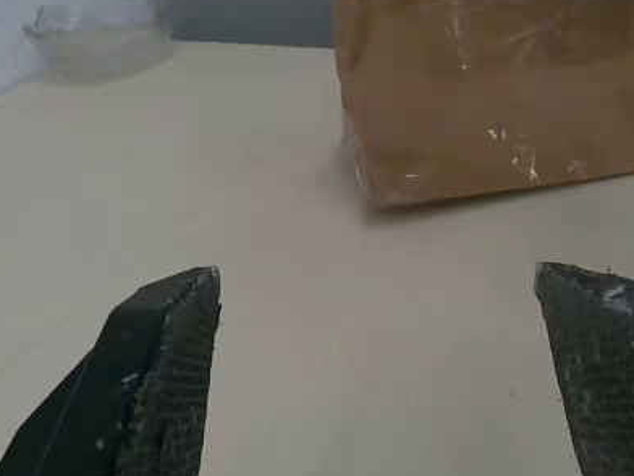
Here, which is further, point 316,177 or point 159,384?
point 316,177

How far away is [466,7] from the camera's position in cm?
37.3

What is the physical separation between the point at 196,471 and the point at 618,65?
0.382 m

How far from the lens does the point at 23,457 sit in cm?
6.3

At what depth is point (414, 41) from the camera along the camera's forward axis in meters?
0.375

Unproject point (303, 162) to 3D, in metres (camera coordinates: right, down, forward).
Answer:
(-0.010, -0.055, 0.475)

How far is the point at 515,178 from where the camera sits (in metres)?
0.386

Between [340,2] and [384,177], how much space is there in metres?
0.105

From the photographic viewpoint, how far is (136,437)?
6.4 centimetres

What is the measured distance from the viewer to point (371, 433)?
249mm

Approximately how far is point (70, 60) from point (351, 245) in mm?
506

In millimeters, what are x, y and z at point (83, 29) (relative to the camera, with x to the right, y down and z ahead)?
(-295, -263, 808)

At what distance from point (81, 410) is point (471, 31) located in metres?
0.359

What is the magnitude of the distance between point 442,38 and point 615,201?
0.143m

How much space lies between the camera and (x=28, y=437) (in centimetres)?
6.5

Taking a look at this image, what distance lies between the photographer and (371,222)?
0.395 m

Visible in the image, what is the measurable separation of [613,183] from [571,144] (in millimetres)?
39

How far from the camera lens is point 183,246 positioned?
40.0 cm

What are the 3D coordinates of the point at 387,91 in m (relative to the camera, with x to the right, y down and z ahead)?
(0.041, -0.086, 0.376)
